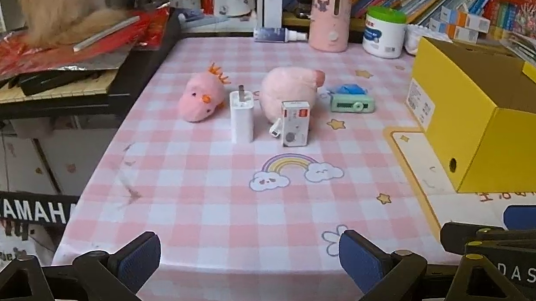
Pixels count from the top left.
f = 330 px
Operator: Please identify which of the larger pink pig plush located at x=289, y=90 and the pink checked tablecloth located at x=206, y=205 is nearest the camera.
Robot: pink checked tablecloth
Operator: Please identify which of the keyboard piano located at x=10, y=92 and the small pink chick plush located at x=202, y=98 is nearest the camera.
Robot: small pink chick plush
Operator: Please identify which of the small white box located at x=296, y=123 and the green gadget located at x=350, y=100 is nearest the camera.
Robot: small white box
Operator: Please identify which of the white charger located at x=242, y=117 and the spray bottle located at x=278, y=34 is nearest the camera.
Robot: white charger
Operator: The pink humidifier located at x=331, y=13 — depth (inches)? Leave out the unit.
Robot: 24.3
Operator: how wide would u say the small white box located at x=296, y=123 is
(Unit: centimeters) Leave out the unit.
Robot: 3.6
